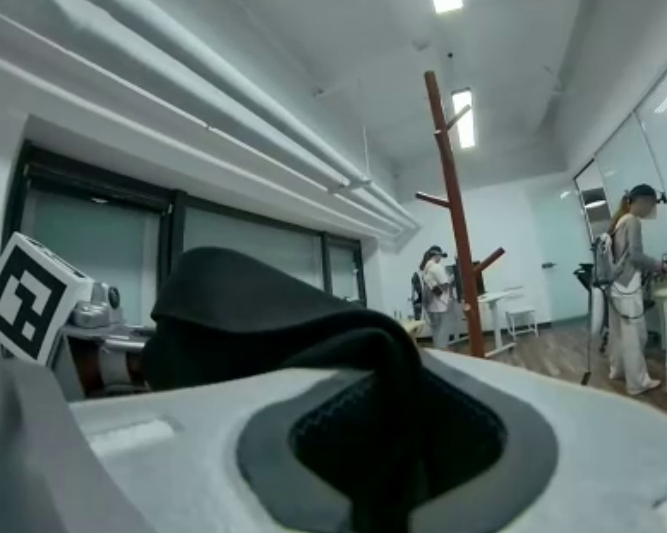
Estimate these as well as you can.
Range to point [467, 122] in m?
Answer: 2.46 m.
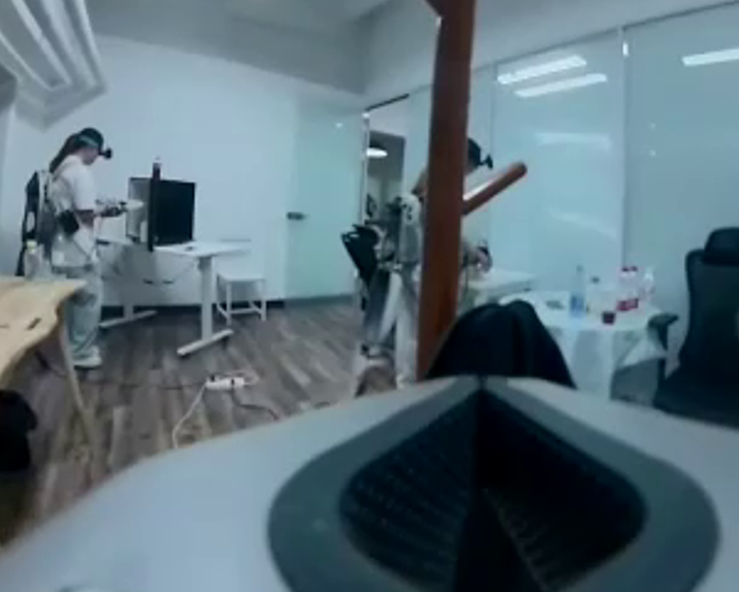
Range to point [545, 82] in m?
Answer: 2.20 m.
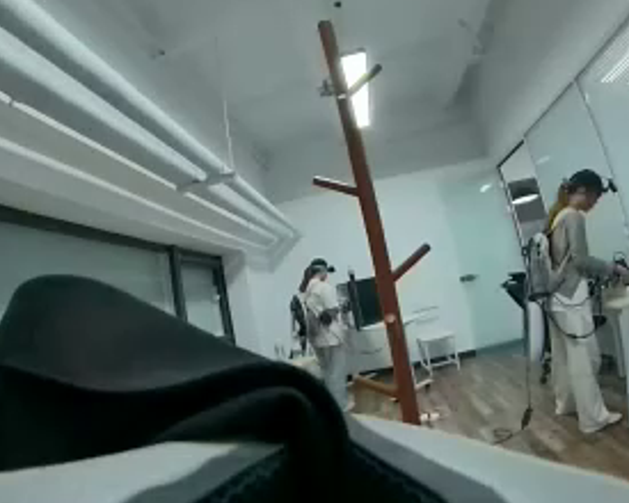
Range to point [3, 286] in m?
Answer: 1.39 m.
